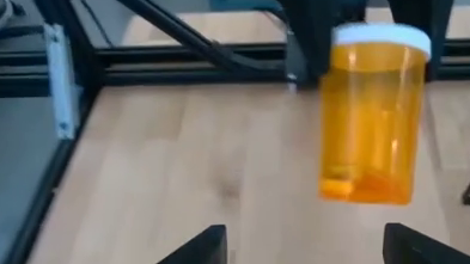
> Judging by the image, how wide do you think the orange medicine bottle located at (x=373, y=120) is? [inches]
roughly 1.5 inches
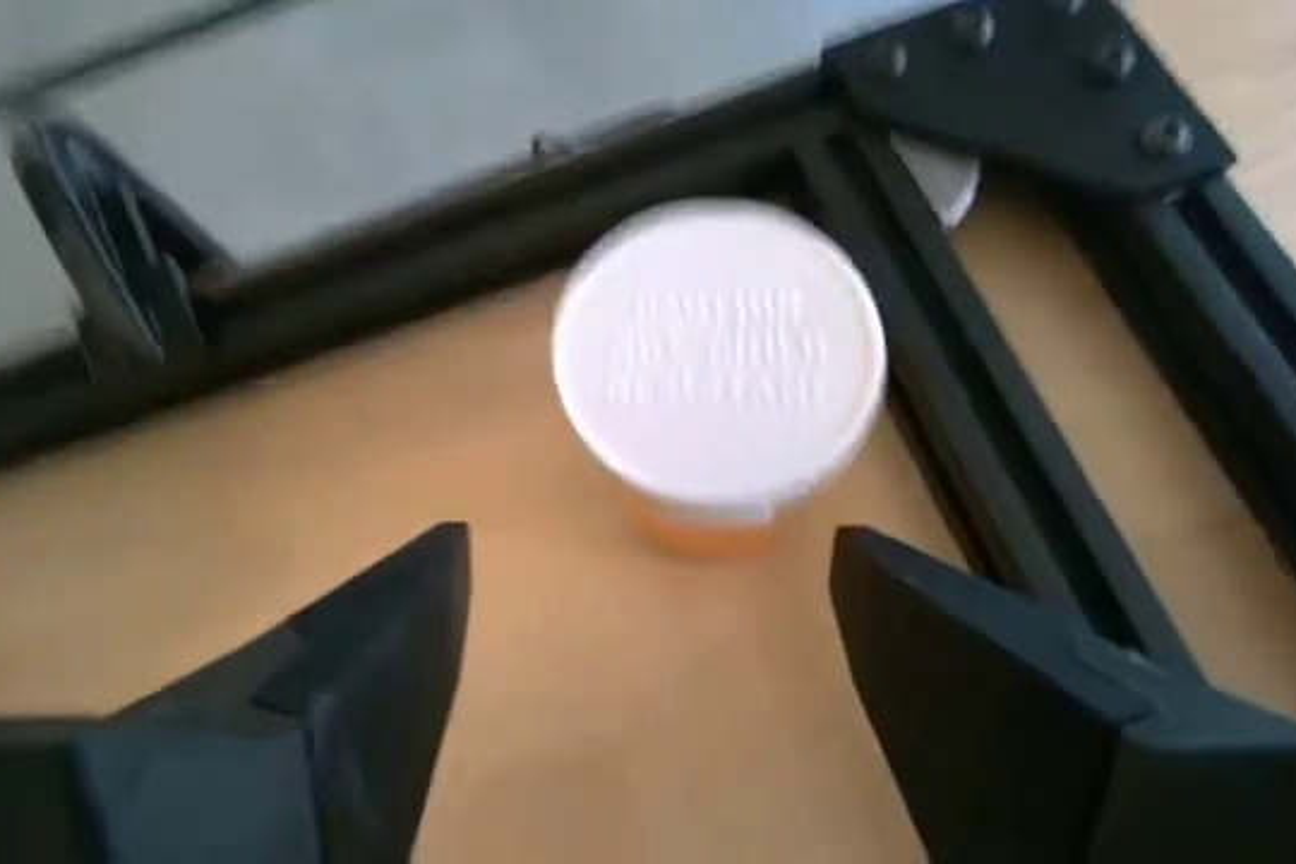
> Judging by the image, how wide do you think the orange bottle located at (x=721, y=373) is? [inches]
roughly 1.8 inches
